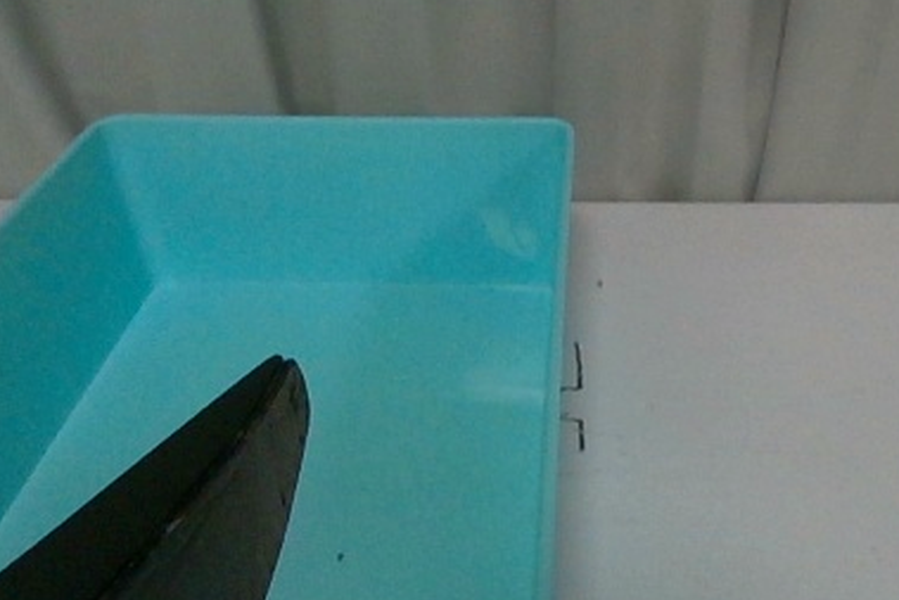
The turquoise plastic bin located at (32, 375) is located 40.7 centimeters from the end effector's fingertips.
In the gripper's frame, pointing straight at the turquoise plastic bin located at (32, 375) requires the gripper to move down.
